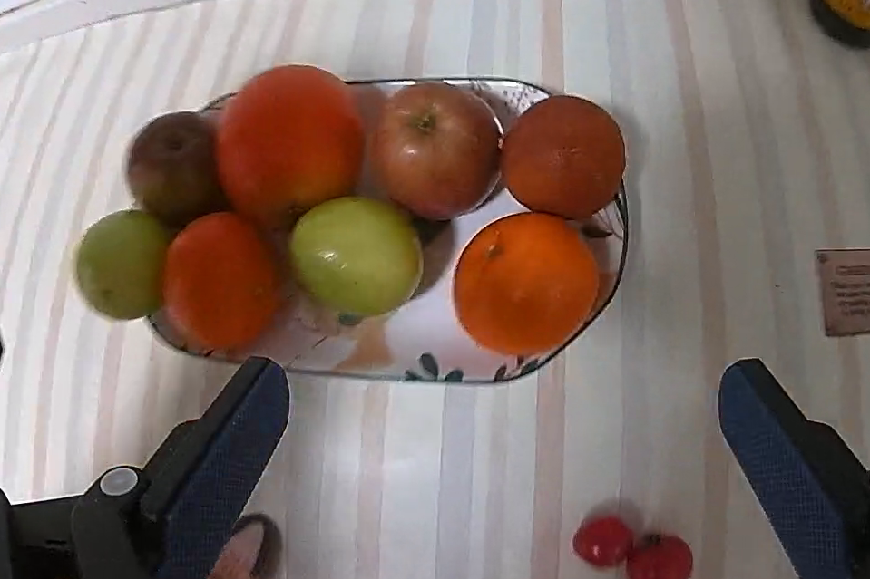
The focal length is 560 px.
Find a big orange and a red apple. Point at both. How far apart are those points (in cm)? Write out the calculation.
Big orange: at (528, 273), depth ≈ 21.7 cm
Red apple: at (437, 138), depth ≈ 23.6 cm
Gap in the image plane ≈ 6.7 cm
Depth gap = 23.6 - 21.7 = 1.9 cm
Distance = √(gap in the image plane² + depth gap²) = √(6.7² + 1.9²) = 7.0 cm
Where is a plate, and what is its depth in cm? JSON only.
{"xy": [416, 342], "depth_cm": 25.8}
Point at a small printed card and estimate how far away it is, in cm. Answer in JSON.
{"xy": [860, 281], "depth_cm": 26.5}
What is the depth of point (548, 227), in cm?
22.6
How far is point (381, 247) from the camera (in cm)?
23.0
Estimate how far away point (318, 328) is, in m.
0.264
